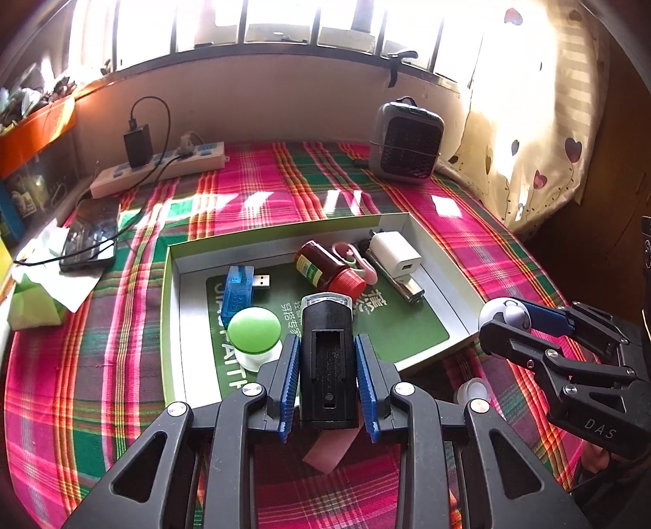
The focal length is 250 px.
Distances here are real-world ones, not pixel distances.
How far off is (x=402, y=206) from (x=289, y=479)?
347 millimetres

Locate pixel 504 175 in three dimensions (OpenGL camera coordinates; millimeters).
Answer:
(432, 243, -453)

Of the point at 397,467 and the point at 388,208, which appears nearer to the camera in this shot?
the point at 397,467

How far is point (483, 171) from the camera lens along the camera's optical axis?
19.46 inches

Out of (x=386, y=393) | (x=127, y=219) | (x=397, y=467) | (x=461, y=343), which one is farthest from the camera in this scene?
(x=127, y=219)

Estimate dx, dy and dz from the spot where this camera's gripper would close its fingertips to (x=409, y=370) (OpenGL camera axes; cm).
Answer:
(5.6, -2.7, -2.0)

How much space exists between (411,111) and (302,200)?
0.224m

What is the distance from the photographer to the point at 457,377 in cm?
17.3

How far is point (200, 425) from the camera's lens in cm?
6.3

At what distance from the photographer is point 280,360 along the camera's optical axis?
3.80 inches

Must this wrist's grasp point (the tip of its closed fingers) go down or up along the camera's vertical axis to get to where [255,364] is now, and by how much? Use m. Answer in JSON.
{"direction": "down", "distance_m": 0.023}

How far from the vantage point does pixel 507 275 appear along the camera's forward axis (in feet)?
0.895

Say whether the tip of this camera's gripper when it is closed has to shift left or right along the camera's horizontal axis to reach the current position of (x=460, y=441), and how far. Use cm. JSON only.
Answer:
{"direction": "right", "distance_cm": 4.6}

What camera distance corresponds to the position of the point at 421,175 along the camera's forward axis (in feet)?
1.247

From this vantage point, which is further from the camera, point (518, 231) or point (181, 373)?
point (518, 231)

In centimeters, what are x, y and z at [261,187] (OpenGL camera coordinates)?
(-8.8, 12.4, -32.7)

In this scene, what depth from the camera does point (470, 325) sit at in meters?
0.200

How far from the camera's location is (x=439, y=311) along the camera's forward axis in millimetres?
216

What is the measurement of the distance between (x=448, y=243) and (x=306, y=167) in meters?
0.253

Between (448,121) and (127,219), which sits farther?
(448,121)

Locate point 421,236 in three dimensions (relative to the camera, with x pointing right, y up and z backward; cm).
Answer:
(10.1, 4.2, -24.7)

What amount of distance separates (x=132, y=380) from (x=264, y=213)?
0.737 feet

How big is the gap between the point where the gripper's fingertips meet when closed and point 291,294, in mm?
85

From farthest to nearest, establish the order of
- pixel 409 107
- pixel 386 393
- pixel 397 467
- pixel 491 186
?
pixel 491 186, pixel 409 107, pixel 397 467, pixel 386 393

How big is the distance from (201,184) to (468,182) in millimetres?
527

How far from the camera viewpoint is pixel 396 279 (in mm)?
222

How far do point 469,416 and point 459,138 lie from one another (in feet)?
2.096
